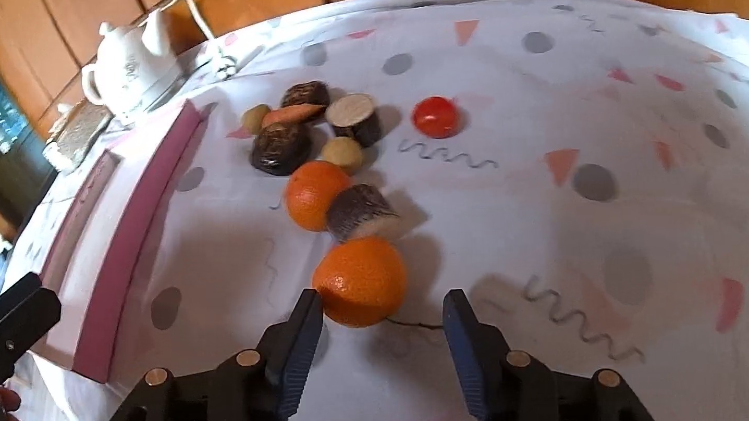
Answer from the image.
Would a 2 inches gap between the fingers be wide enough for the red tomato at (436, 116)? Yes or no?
Yes
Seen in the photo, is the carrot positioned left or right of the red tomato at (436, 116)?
Left
